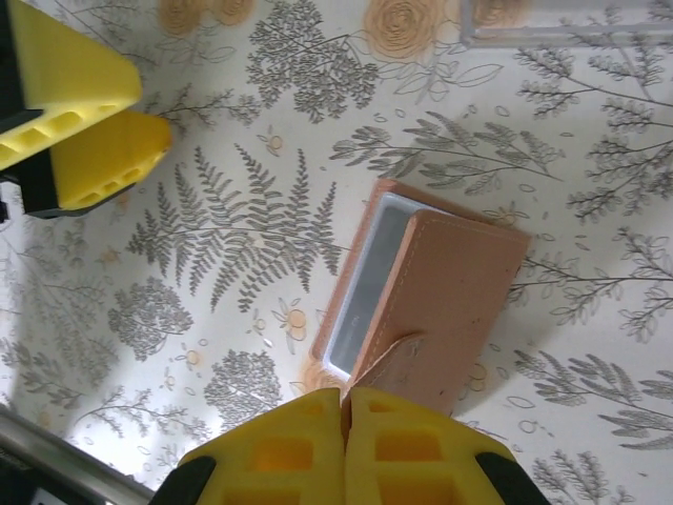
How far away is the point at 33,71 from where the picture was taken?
4.85 inches

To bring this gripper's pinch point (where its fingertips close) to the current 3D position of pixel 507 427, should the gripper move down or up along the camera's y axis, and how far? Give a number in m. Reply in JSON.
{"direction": "down", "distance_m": 0.046}

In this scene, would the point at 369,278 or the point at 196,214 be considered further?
the point at 196,214

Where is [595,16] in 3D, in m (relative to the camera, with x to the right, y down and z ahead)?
(0.108, -0.099, 0.171)

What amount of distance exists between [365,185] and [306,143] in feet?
0.138

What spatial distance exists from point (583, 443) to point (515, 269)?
81 mm

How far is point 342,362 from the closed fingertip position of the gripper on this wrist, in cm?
11.4

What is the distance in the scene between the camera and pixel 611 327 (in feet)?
0.567

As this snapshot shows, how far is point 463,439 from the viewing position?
0.067m

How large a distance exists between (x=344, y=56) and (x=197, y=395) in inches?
8.69

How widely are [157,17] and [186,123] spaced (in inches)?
2.97

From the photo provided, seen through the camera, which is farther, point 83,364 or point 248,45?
point 83,364

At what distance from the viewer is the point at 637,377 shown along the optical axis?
0.557 ft

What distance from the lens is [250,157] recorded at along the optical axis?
24.0 centimetres

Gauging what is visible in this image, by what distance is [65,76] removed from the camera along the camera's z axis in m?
0.131

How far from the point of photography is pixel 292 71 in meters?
0.227

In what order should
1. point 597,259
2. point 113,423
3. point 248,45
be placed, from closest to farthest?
point 597,259 < point 248,45 < point 113,423

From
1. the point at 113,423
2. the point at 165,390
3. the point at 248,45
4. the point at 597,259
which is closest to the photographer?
the point at 597,259

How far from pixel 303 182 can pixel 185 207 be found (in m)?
0.085

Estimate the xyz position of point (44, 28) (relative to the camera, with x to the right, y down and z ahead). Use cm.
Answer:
(-9.3, -7.0, 12.8)

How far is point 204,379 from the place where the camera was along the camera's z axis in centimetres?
25.9

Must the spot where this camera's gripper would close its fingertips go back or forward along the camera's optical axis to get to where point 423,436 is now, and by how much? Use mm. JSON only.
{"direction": "back", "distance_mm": 23}

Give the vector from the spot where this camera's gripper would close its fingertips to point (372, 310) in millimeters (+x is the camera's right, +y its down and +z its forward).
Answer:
(14, -8, 101)

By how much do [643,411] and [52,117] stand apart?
0.248 metres

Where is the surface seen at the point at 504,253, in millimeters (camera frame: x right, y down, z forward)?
(69, 0, 171)

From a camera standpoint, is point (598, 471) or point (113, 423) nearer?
point (598, 471)

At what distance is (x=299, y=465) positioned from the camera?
0.072 m
